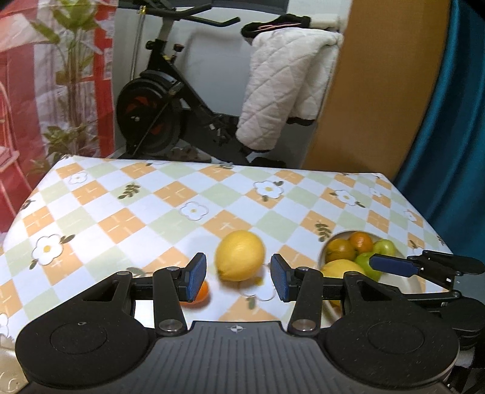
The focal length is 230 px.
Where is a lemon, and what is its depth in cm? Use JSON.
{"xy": [239, 253], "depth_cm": 23.7}
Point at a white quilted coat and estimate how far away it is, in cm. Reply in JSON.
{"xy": [292, 60], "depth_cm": 62.2}
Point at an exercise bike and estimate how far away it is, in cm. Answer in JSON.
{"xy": [152, 123], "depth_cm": 109.4}
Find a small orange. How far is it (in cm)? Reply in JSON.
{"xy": [361, 240], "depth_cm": 29.1}
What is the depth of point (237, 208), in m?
0.370
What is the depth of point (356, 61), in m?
0.464
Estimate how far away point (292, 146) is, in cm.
118.6
